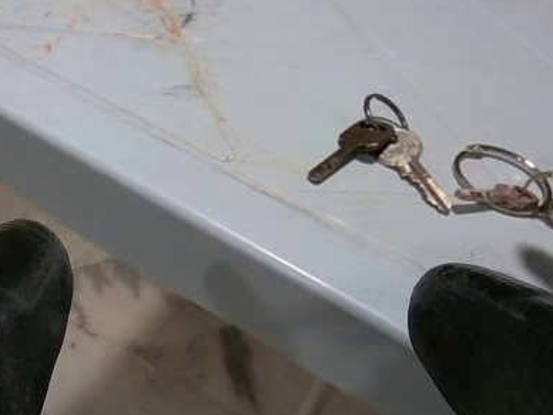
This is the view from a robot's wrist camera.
**Looking at this photo, is the surface at (16, 163) or the surface at (141, 44) farther from where the picture was taken?**
The surface at (141, 44)

**Looking at this photo, is the surface at (475, 154) or the surface at (367, 380) farther from where the picture was taken?**
The surface at (475, 154)

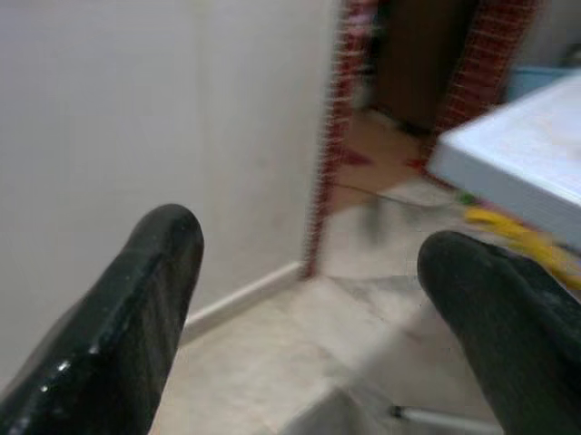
**Looking at this photo, is the surface at (217, 97) or the surface at (486, 272) farther from where the picture was taken?**
The surface at (217, 97)

**Looking at this photo, is the surface at (188, 292) or the surface at (339, 82) farther from where the picture was taken?**
The surface at (339, 82)

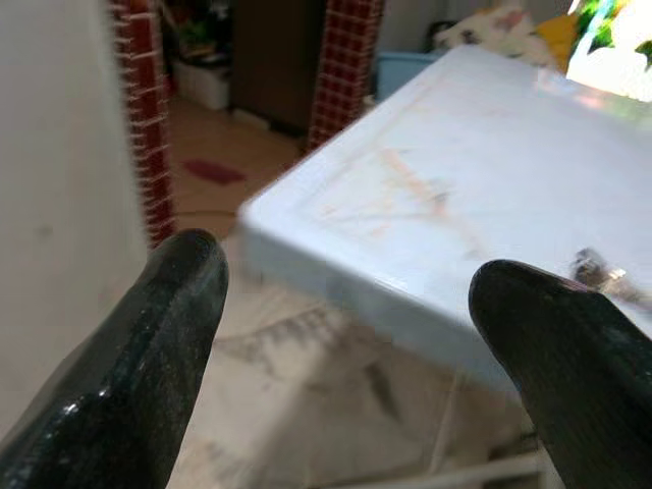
**Looking at this photo, is the surface at (424, 231) or the surface at (535, 359) farther from where the picture was taken?**
The surface at (424, 231)

**Looking at this photo, is the surface at (559, 439) or the surface at (374, 382) farther from where the picture was taken?**
The surface at (374, 382)

